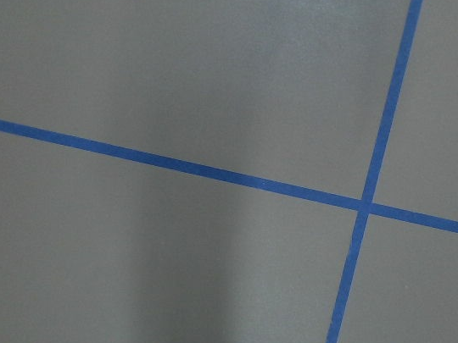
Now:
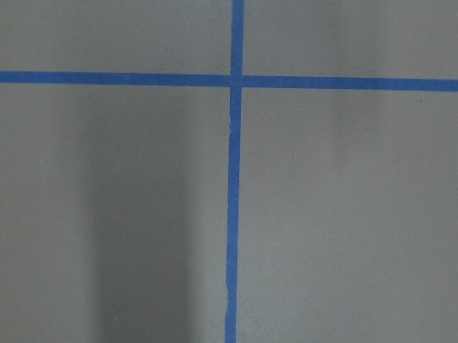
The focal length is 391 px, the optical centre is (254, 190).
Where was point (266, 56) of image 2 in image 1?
[398, 189]
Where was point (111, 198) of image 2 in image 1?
[220, 290]
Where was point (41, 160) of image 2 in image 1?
[162, 241]
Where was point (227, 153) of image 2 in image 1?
[340, 271]
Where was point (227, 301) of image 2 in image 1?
out of view
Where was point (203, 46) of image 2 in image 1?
[340, 167]
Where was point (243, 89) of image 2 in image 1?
[370, 215]
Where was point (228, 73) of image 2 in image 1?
[359, 197]
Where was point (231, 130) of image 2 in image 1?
[349, 250]
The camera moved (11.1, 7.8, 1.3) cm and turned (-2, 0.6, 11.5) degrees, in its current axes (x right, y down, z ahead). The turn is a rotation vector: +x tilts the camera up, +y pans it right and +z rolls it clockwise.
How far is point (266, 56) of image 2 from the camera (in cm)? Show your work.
In image 1: (398, 189)
Lens distortion: small
Without the rotation = (398, 189) rotated by (2, -0.6, -11.5) degrees = (389, 147)
Shift in x = 389 - 266 = 123 px
Pixels from centre = 389 - 254 = 135 px
Depth = (focal length * move right - pixels from centre * move ahead) / shift = (391 * 11.1 - 135 * 1.3) / 123 = (4340.1 - 175.5) / 123 = 4164.6 / 123 = 33.9 cm
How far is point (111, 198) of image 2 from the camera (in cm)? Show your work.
In image 1: (220, 290)
Lens distortion: small
Without the rotation = (220, 290) rotated by (2, -0.6, -11.5) degrees = (235, 281)
Shift in x = 235 - 111 = 124 px
Pixels from centre = 235 - 254 = -19 px
Depth = (focal length * move right - pixels from centre * move ahead) / shift = (391 * 11.1 - (-19) * 1.3) / 124 = (4340.1 - (-24.7)) / 124 = 4364.8 / 124 = 35.2 cm
